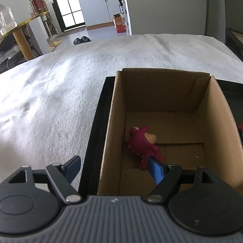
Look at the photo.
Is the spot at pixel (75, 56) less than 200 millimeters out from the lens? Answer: No
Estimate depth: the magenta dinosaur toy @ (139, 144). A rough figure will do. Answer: 18 centimeters
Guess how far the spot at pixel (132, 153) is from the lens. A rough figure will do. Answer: 21 centimeters
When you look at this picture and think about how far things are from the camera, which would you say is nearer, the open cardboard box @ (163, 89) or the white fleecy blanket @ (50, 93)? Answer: The open cardboard box
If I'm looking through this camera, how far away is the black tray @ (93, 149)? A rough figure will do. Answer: 21 centimeters
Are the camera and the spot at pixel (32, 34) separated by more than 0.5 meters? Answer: Yes
